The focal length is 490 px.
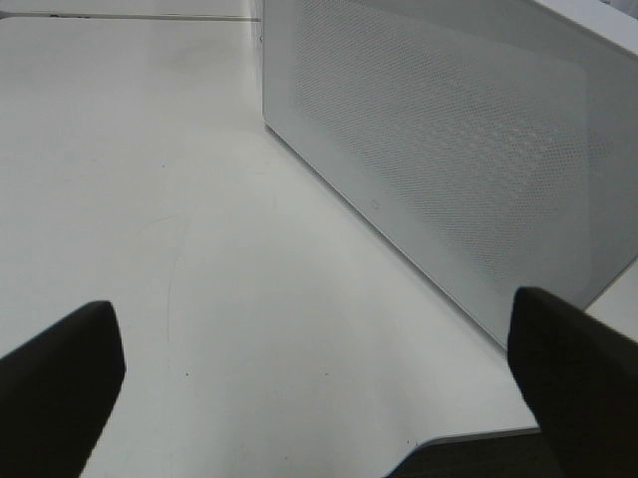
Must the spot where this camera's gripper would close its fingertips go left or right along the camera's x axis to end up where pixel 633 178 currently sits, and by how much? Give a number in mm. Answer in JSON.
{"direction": "right", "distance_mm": 155}

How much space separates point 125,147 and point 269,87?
166mm

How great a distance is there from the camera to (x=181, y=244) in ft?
1.457

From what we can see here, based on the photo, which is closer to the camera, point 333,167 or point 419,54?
point 419,54

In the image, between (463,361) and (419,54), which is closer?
(419,54)

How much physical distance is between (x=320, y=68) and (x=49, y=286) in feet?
0.947

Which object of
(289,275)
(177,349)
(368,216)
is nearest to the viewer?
(177,349)

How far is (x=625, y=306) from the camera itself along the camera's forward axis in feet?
1.446

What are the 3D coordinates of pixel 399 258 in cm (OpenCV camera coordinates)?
(7.6, 3.8, 45.5)

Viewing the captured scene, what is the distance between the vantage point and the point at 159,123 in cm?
55.4

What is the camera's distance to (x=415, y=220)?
0.409 metres

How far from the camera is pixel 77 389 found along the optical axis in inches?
3.97

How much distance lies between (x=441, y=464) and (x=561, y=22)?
0.285 meters

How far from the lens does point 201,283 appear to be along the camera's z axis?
419 mm

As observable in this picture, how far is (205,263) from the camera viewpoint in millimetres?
433

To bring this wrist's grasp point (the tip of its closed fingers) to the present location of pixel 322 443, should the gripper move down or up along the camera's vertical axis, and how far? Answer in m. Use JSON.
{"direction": "down", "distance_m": 0.125}

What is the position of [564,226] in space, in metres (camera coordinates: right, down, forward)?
(0.145, 0.005, 0.290)

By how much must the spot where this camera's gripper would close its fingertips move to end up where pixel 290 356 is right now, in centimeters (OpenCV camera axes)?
(-2.1, 7.6, 26.2)

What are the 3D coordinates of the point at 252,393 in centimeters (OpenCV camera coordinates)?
(-4.7, 12.9, 36.1)

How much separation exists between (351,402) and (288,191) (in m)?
0.219

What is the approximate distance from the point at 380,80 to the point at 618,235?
18.8cm

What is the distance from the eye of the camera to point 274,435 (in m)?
0.343

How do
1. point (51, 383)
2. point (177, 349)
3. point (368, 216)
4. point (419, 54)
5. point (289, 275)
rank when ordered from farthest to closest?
point (368, 216) → point (289, 275) → point (177, 349) → point (419, 54) → point (51, 383)

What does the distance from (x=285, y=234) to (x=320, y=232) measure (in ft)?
0.109

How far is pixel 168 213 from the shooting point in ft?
1.535

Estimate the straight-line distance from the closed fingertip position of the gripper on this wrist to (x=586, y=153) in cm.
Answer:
20.7
